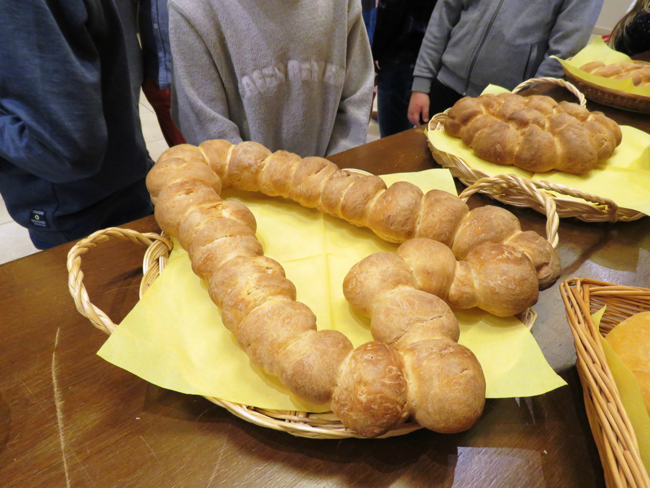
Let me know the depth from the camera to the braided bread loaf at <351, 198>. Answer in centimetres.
52.2 cm.

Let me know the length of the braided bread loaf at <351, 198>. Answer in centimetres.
48.5 cm.

